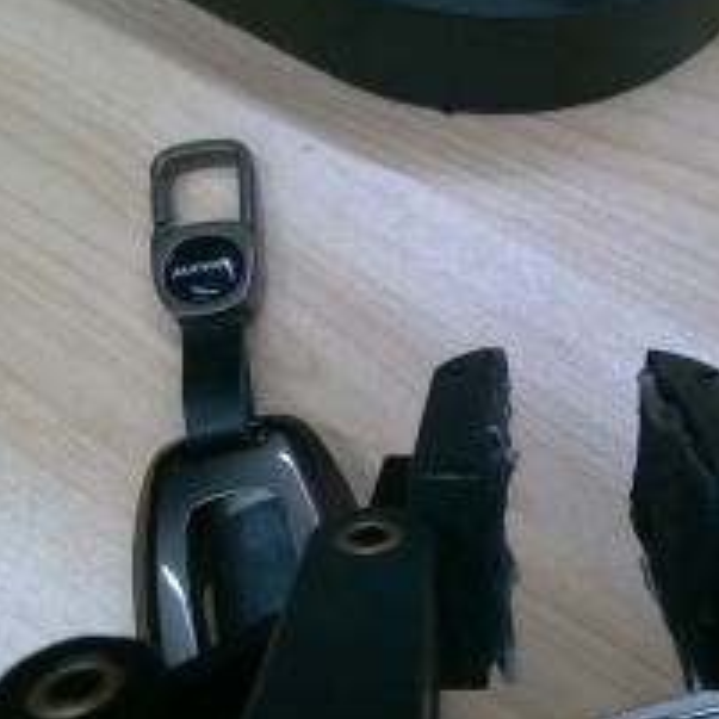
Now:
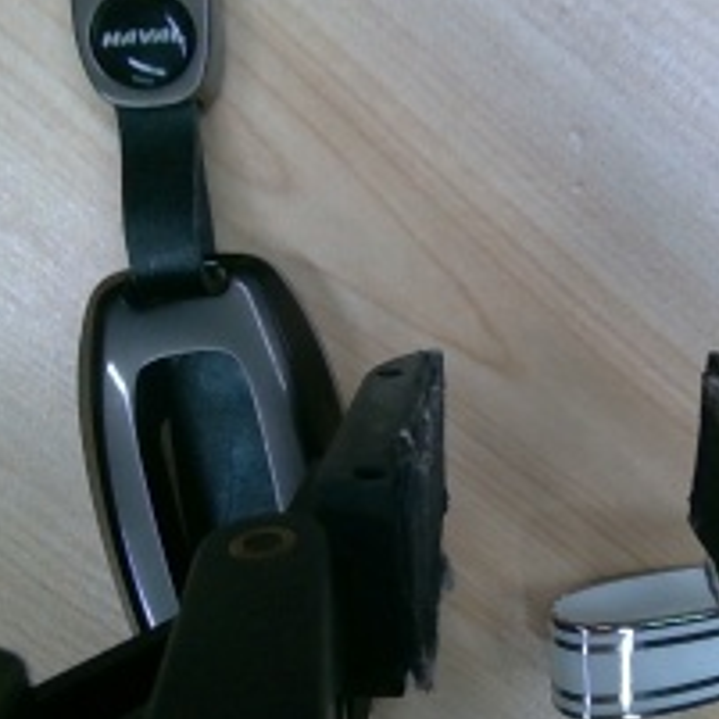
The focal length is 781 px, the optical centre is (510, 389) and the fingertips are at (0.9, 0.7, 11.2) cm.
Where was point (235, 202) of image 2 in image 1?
[273, 389]
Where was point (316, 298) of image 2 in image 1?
[343, 458]
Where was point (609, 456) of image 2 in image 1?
[628, 577]
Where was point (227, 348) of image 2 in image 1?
[267, 488]
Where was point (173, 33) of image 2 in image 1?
[226, 263]
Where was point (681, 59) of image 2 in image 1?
[625, 243]
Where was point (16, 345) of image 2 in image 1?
[79, 529]
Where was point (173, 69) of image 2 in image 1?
[224, 288]
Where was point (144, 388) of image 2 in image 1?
[194, 535]
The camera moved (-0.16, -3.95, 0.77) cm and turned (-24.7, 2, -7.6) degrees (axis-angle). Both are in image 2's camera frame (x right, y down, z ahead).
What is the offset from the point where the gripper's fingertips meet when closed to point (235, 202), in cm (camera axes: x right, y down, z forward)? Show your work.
Same point in image 1: (273, 389)
Lens distortion: small
Corrected for the turn = (273, 389) rotated by (24.7, -2, 7.6) degrees = (241, -11)
Disparity in y = -11 - 202 = -213 px
Pixels from centre = -11 - 389 = -400 px
Depth = (focal length * move down - pixels from centre * move ahead) / disparity = (781 * (-3.95) - (-400) * 0.77) / (-213) = (-3084.95 - (-308)) / (-213) = -2776.95 / (-213) = 13.0 cm
Right of the camera = (x - centre x) * depth / focal length = (235 - 510) * 13.0 / 781 = -4.6 cm
Down from the camera = (y - centre y) * depth / focal length = (202 - 389) * 13.0 / 781 = -3.1 cm
From the fingertips = (right, down, depth) - fingertips = (-4.6, -3.1, 13.0) - (0.9, 0.7, 11.2) = (-5.5, -3.8, 1.8) cm
Between the fingers? no
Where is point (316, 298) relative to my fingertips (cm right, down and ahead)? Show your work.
Same point in image 1: (343, 458)
Lens distortion: small
Corrected for the turn = (343, 458) rotated by (24.7, -2, 7.6) degrees = (318, 83)
Disparity in y = 83 - 298 = -215 px
Pixels from centre = 83 - 389 = -306 px
Depth = (focal length * move down - pixels from centre * move ahead) / disparity = (781 * (-3.95) - (-306) * 0.77) / (-215) = (-3084.95 - (-235.62)) / (-215) = -2849.33 / (-215) = 13.3 cm
Right of the camera = (x - centre x) * depth / focal length = (316 - 510) * 13.3 / 781 = -3.3 cm
Down from the camera = (y - centre y) * depth / focal length = (298 - 389) * 13.3 / 781 = -1.5 cm
From the fingertips = (right, down, depth) - fingertips = (-3.3, -1.5, 13.3) - (0.9, 0.7, 11.2) = (-4.2, -2.2, 2.1) cm
Between the fingers? no
